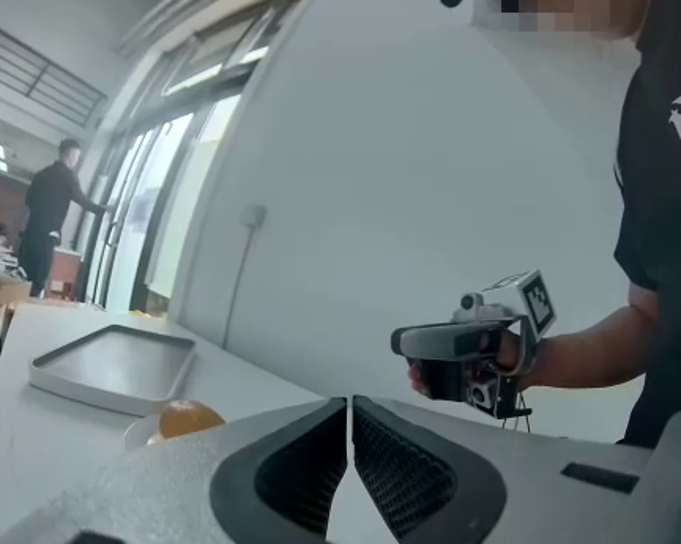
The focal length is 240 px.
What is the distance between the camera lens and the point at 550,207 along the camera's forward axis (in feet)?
1.941

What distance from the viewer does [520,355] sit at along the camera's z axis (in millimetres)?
195

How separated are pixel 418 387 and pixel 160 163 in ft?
9.130

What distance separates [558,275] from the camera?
55.5cm

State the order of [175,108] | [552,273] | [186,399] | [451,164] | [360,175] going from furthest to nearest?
[175,108] > [360,175] > [451,164] > [552,273] > [186,399]

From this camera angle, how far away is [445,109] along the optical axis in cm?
76.2

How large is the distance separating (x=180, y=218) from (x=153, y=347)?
146.5 centimetres

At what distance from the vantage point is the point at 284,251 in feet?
2.823

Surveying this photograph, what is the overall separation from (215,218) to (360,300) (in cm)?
77.8

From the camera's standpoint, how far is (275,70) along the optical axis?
1.136 meters

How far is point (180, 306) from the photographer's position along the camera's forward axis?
0.964 meters

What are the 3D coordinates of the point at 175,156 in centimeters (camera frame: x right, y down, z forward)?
(-143.4, -101.8, 172.4)

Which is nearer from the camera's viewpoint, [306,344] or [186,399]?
[186,399]

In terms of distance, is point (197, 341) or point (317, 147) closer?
point (197, 341)

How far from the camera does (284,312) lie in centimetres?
81.4

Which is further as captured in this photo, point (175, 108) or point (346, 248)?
point (175, 108)

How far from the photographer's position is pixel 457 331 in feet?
0.566

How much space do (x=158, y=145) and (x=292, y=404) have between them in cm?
292.0

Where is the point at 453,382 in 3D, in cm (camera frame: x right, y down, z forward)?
(12.0, 11.7, 22.4)

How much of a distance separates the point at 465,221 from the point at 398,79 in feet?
2.339

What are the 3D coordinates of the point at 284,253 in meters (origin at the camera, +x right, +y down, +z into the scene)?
(-0.206, -0.070, 0.859)

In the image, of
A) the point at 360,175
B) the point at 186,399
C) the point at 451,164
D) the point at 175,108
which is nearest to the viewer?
the point at 186,399

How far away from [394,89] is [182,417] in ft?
3.981
